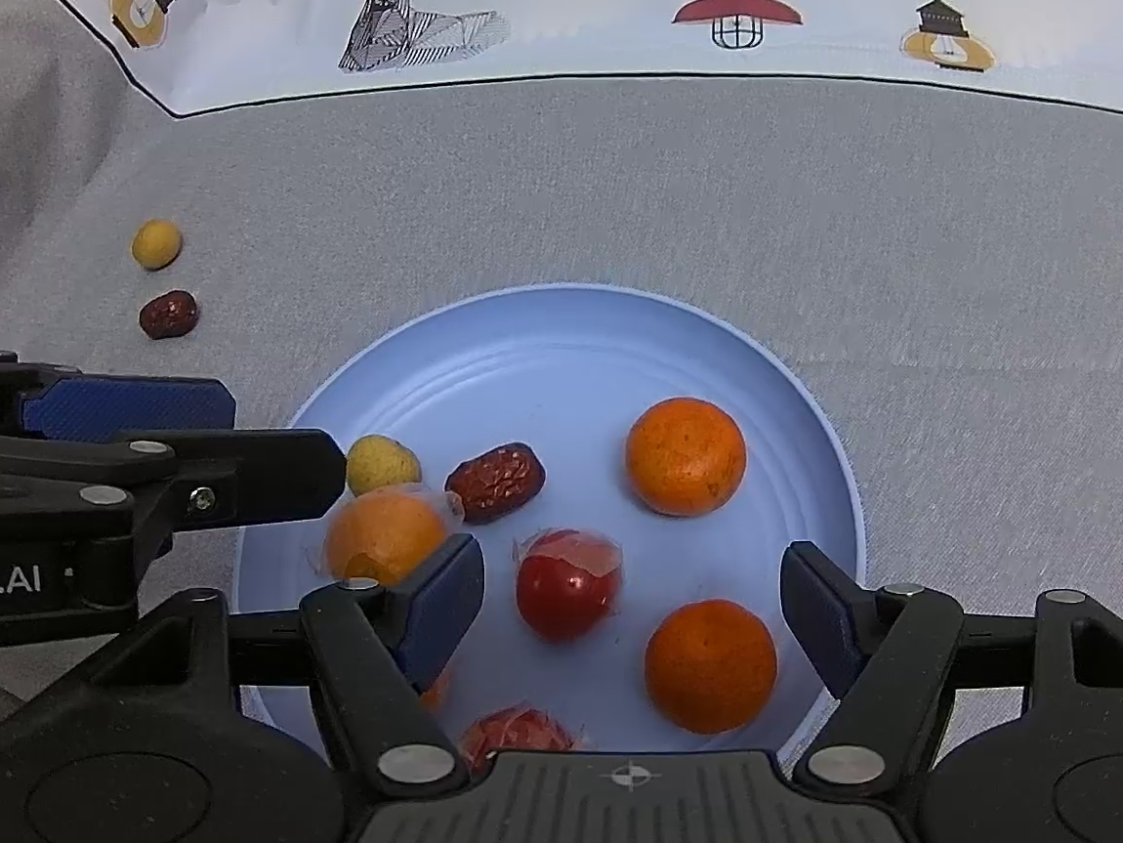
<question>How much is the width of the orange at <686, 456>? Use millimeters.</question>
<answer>37</answer>
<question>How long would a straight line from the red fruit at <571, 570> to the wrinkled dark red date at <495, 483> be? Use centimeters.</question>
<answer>4.7</answer>
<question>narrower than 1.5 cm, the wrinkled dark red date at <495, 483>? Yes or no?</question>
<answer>no</answer>
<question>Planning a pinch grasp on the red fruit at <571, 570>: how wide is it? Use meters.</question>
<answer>0.031</answer>
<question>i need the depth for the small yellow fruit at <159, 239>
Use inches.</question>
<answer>13.3</answer>
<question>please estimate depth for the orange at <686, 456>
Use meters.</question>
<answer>0.223</answer>
